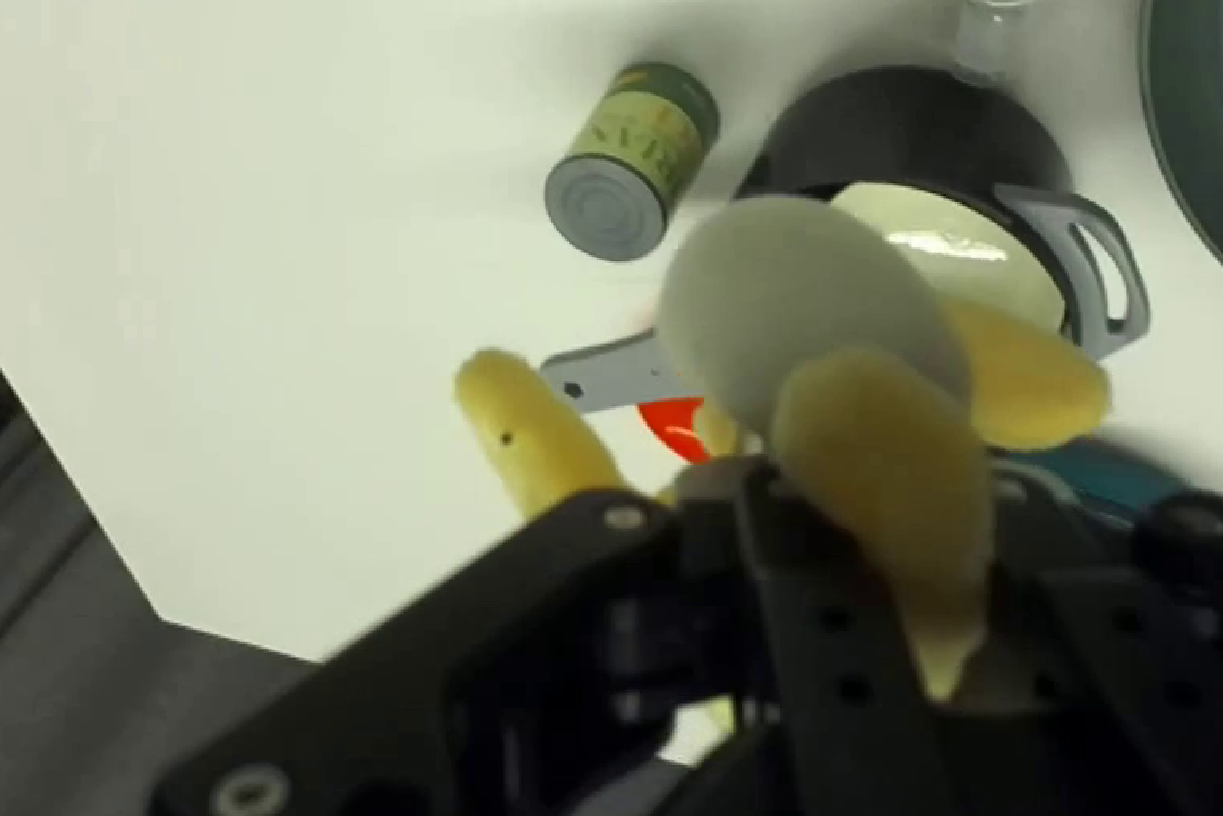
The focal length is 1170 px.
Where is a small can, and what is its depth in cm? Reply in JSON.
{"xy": [634, 160], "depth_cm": 37.2}
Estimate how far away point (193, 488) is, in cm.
74.9
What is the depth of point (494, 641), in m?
0.10
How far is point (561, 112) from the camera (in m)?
0.44
